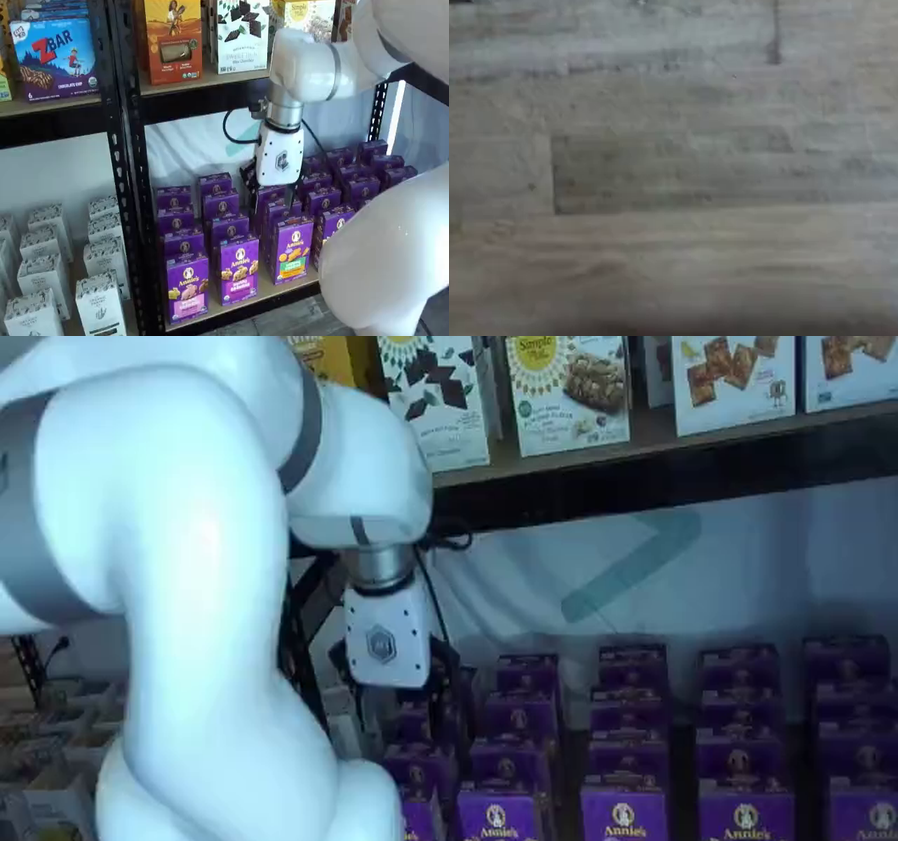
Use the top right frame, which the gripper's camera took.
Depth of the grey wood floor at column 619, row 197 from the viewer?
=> around 27.7 in
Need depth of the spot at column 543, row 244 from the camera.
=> around 27.9 in
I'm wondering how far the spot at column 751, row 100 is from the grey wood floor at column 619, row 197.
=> around 6.6 in
